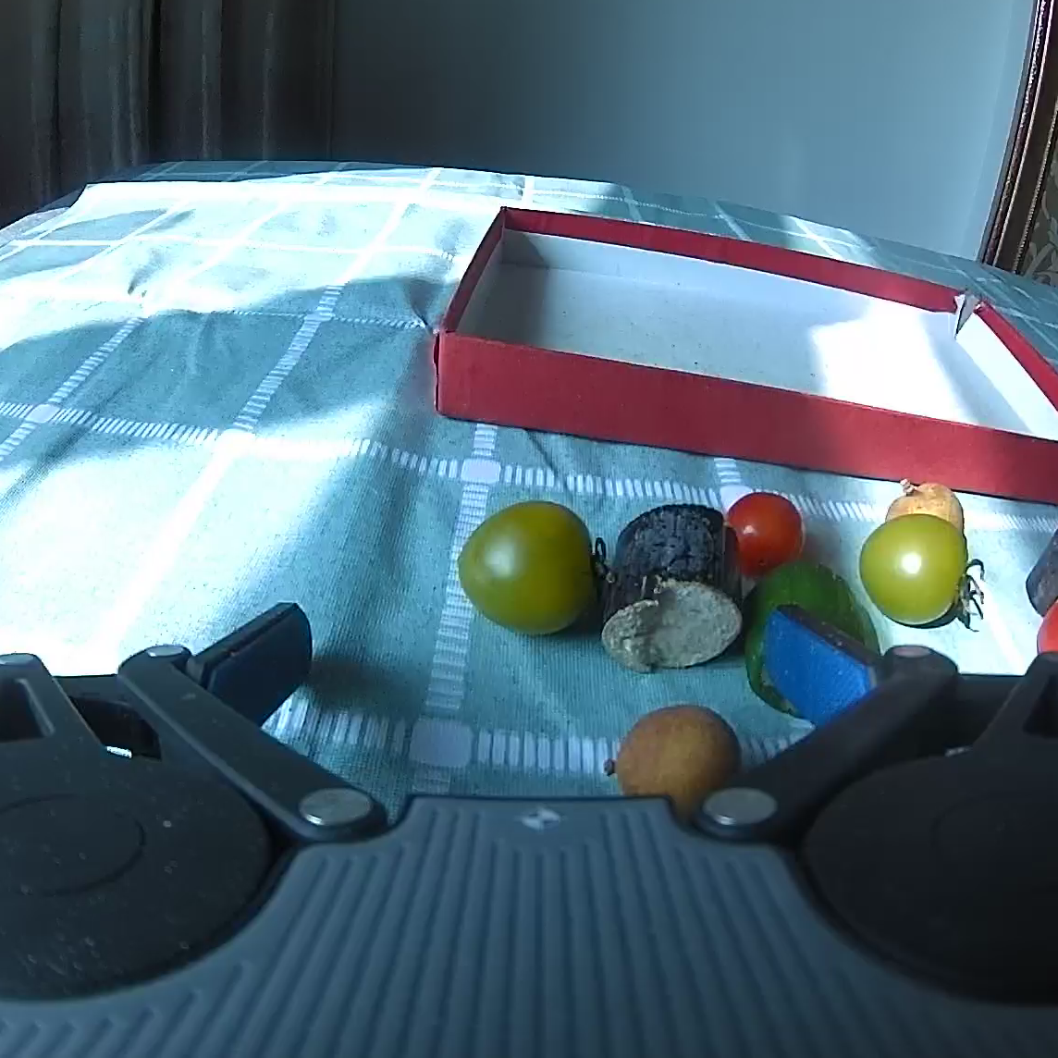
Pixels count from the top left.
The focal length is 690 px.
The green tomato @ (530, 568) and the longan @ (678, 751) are 0.06 m apart.
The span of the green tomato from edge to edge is 0.03 m.
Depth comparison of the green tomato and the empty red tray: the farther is the empty red tray.
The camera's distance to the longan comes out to 0.12 m.
